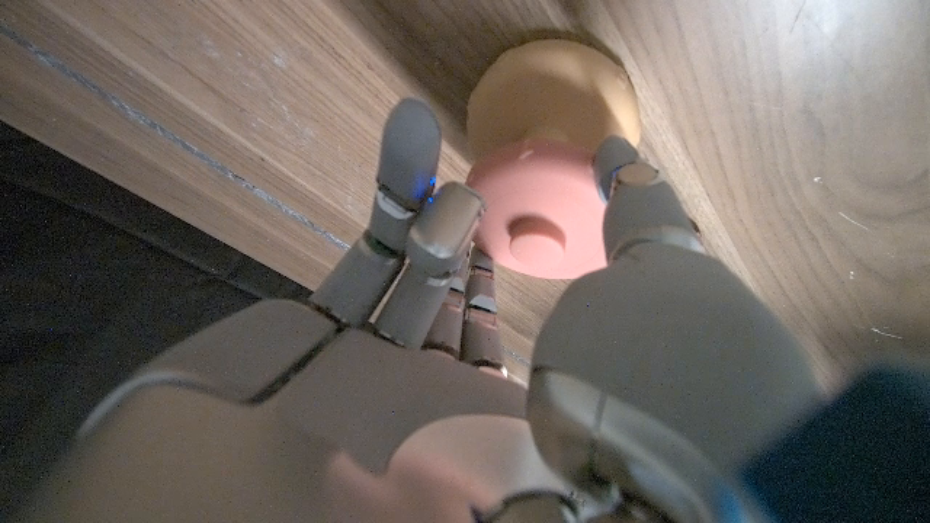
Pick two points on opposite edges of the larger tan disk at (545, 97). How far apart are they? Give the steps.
Actual size ≈ 7.8 cm
Edges: (468, 101), (635, 93)
Size in pixels = sqrt((635 - 468)^2 + (101 - 93)^2) = 167 px
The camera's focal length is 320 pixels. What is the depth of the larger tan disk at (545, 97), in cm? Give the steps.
Depth = focal length * actual size / size in pixels = 320 * 7.8 / 167 = 14.9 cm
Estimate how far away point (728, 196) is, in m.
0.19
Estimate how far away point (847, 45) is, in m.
0.12
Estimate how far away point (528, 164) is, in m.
0.12
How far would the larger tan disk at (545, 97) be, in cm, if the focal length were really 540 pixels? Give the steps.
Depth = focal length * actual size / size in pixels = 540 * 7.8 / 167 = 25.2 cm
